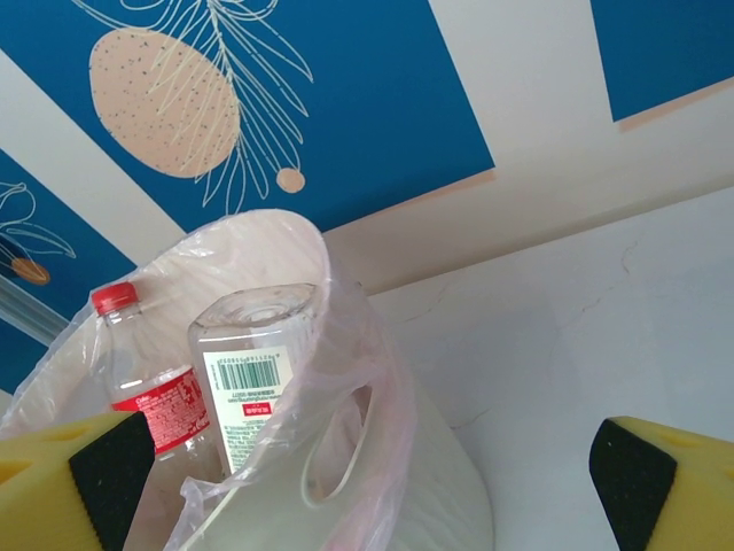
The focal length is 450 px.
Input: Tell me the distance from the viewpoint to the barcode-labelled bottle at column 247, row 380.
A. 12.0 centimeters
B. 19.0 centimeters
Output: B.
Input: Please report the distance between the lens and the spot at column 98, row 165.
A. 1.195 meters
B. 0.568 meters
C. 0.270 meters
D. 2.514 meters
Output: B.
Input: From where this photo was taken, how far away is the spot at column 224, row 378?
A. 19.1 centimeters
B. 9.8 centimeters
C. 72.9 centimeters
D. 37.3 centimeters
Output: A.
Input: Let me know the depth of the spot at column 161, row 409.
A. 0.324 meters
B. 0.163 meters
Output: A.
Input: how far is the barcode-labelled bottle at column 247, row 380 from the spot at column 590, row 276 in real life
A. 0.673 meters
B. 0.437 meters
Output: B.
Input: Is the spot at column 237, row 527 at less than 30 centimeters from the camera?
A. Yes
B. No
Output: A.
